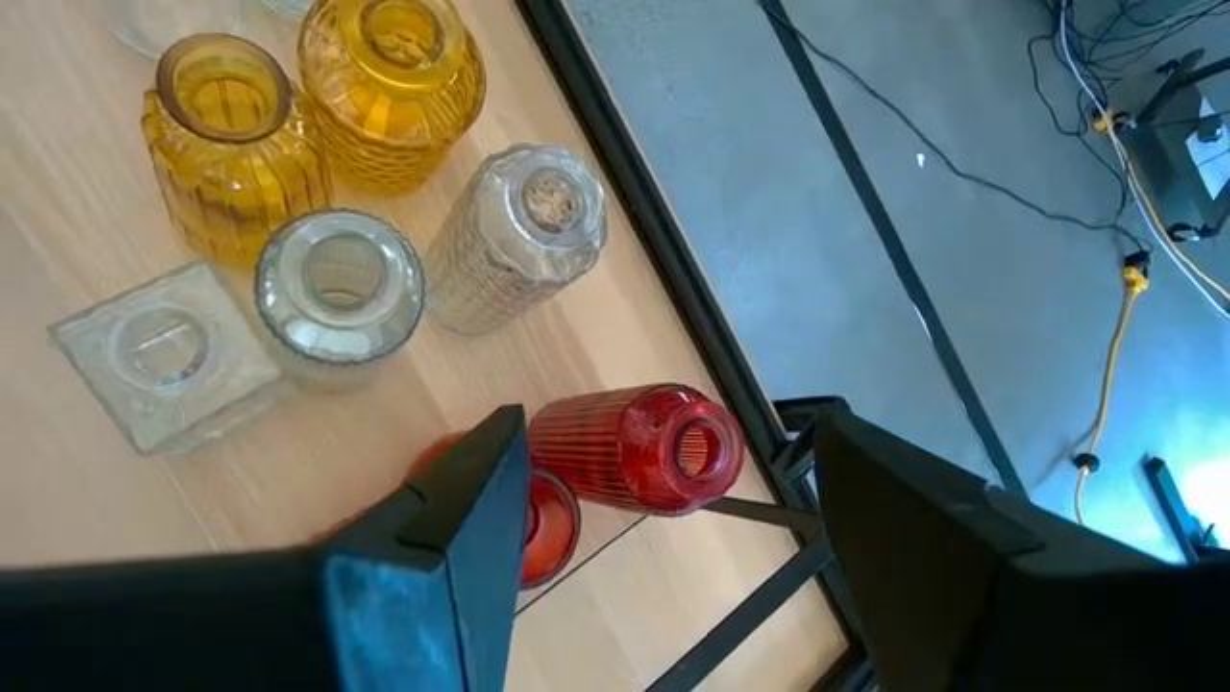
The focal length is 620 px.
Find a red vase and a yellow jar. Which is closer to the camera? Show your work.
Red vase: at (642, 443), depth ~ 22.3 cm
Yellow jar: at (227, 127), depth ~ 19.4 cm
Comparison: 19.4 < 22.3
Closer to the camera: yellow jar
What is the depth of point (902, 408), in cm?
169.9
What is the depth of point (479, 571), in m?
0.073
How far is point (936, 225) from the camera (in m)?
1.867
